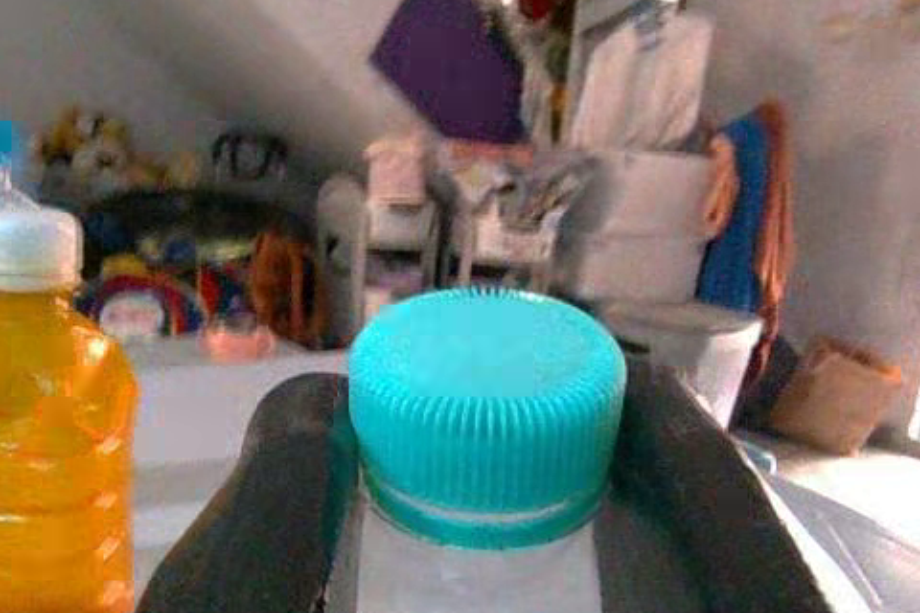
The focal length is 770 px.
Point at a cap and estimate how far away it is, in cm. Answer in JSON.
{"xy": [487, 410], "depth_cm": 7.4}
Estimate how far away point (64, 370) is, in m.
0.194
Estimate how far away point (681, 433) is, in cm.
7.8
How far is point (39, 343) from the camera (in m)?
0.194
